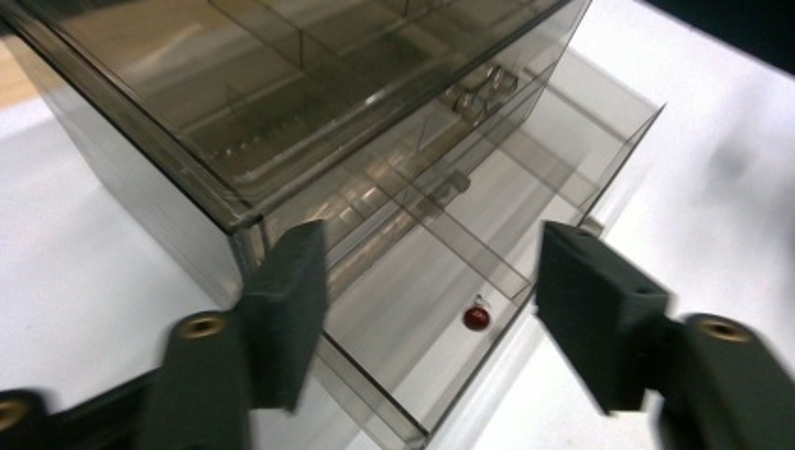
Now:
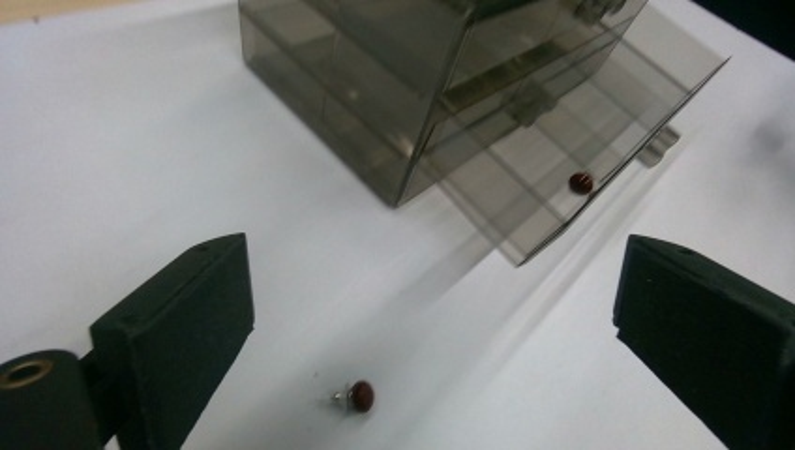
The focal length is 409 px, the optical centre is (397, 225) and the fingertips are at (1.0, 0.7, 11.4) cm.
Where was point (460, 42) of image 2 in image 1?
[243, 244]
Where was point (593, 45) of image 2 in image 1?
[499, 114]
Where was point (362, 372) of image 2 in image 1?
out of view
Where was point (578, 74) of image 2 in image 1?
[489, 143]
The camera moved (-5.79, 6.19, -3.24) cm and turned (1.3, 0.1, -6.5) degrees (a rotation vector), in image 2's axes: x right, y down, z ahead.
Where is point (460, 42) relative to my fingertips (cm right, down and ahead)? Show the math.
Same point in image 1: (243, 244)
Lens distortion: small
Without the rotation = (243, 244) rotated by (-1.3, -0.1, 6.5) degrees = (240, 236)
Shift in x = 240 − 460 = -220 px
Pixels from centre = 240 − 397 = -157 px
Depth = (focal length × move right − pixels from centre × move ahead) ÷ shift = (409 × (-5.79) − (-157) × (-3.24)) ÷ (-220) = (-2368.11 − 508.68) ÷ (-220) = -2876.79 ÷ (-220) = 13.1 cm
Right of the camera = (x − centre x) × depth ÷ focal length = (460 − 397) × 13.1 ÷ 409 = 2.0 cm
Down from the camera = (y − centre y) × depth ÷ focal length = (42 − 225) × 13.1 ÷ 409 = -5.9 cm
From the fingertips = (right, down, depth) − fingertips = (2.0, -5.9, 13.1) − (1.0, 0.7, 11.4) = (1.0, -6.6, 1.7) cm
Between the fingers? no
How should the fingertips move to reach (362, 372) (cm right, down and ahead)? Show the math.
Same point in image 1: out of view, so can't triangulate
Estimated depth ≈ 16.4 cm
Right of the camera = (x − centre x) × depth ÷ focal length = (362 − 397) × 16.4 ÷ 409 = -1.4 cm
Down from the camera = (y − centre y) × depth ÷ focal length = (372 − 225) × 16.4 ÷ 409 = 5.9 cm
From the fingertips = (right, down, depth) − fingertips = (-1.4, 5.9, 16.4) − (1.0, 0.7, 11.4) = (-2.4, 5.2, 5.0) cm
Between the fingers? no
